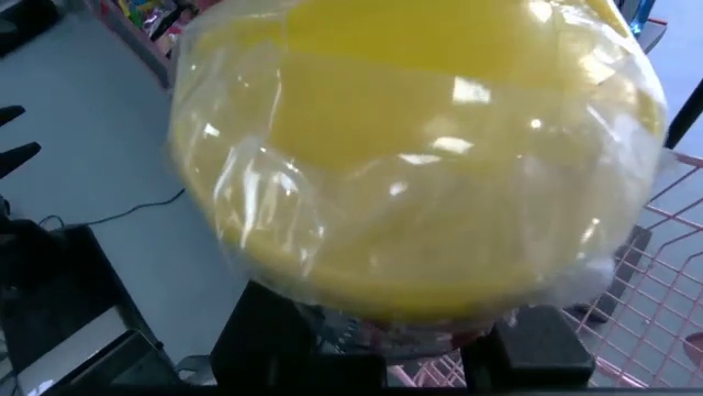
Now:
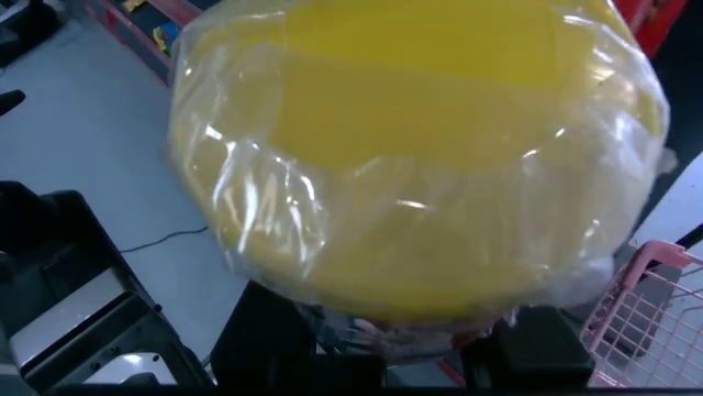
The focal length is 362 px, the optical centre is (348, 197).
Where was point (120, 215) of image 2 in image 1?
[92, 190]
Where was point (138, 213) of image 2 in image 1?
[110, 188]
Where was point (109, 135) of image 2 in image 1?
[91, 116]
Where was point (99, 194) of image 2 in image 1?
[75, 170]
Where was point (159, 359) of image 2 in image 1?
out of view
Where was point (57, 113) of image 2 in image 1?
[46, 97]
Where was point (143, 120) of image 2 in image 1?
[124, 101]
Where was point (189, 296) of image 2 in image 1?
[149, 267]
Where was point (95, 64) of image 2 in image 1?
[86, 52]
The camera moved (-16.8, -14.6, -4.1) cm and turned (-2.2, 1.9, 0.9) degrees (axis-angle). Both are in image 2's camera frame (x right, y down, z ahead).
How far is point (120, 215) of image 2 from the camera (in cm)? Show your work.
In image 1: (92, 190)
Lens distortion: small
Corrected for the turn = (92, 190) rotated by (2.2, -1.9, -0.9) degrees = (73, 180)
Parallax in x = 73 − 120 = -47 px
Pixels from centre = 73 − 348 = -275 px
Depth = (focal length × move right − pixels from centre × move ahead) ÷ parallax = (362 × (-16.8) − (-275) × (-4.1)) ÷ (-47) = (-6081.6 − 1127.5) ÷ (-47) = -7209.1 ÷ (-47) = 153.4 cm
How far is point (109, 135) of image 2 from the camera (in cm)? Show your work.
In image 1: (91, 116)
Lens distortion: small
Corrected for the turn = (91, 116) rotated by (2.2, -1.9, -0.9) degrees = (69, 103)
Parallax in x = 69 − 109 = -40 px
Pixels from centre = 69 − 348 = -279 px
Depth = (focal length × move right − pixels from centre × move ahead) ÷ parallax = (362 × (-16.8) − (-279) × (-4.1)) ÷ (-40) = (-6081.6 − 1143.9) ÷ (-40) = -7225.5 ÷ (-40) = 180.6 cm
